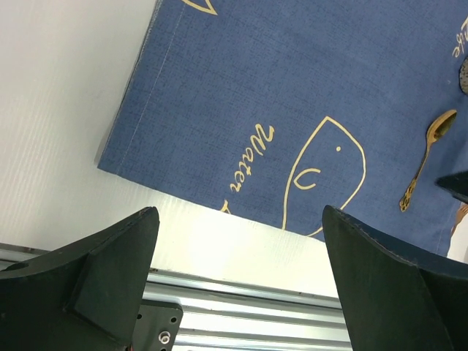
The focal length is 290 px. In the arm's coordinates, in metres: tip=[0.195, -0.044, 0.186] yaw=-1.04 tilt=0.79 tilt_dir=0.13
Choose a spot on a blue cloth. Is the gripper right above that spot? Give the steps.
Blue cloth: at (267, 112)
Where the gripper would land: (182, 170)
Error right in the image ≈ 0.098 m
Error up in the image ≈ 0.062 m
Image right, in the arm's axes = (cos(yaw), sin(yaw)) = (cos(-1.04), sin(-1.04)) = (0.506, -0.862)
Image up, in the arm's axes = (-sin(yaw), cos(yaw)) = (0.862, 0.506)
Move = error right · image right + error up · image up = 0.098 · (0.506, -0.862) + 0.062 · (0.862, 0.506) = (0.103, -0.053) m
New position = tip + move = (0.195, -0.044) + (0.103, -0.053) = (0.298, -0.097) m
Distance to move = √(0.103² + (-0.053)²) = 0.116 m
Lined up (within 0.02 m)? 0.116 ≥ 0.02, so no
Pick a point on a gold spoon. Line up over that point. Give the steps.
Gold spoon: at (439, 127)
Where the gripper would land: (182, 170)
Error right in the image ≈ 0.384 m
Error up in the image ≈ 0.045 m
Image right, in the arm's axes = (cos(yaw), sin(yaw)) = (cos(-1.04), sin(-1.04)) = (0.506, -0.862)
Image up, in the arm's axes = (-sin(yaw), cos(yaw)) = (0.862, 0.506)
Move = error right · image right + error up · image up = 0.384 · (0.506, -0.862) + 0.045 · (0.862, 0.506) = (0.233, -0.308) m
New position = tip + move = (0.195, -0.044) + (0.233, -0.308) = (0.428, -0.352) m
Distance to move = √(0.233² + (-0.308)²) = 0.386 m
Already lined up (within 0.02 m)? 0.386 ≥ 0.02, so no
